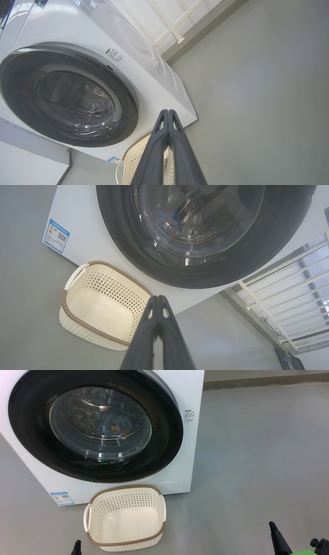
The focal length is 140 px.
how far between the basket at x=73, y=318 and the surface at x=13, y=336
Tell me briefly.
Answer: They're about 6.4 inches apart.
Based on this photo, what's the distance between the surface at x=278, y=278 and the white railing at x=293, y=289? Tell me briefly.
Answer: About 8.6 inches apart.
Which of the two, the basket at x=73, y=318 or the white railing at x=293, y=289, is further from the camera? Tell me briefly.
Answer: The white railing lies farther out.
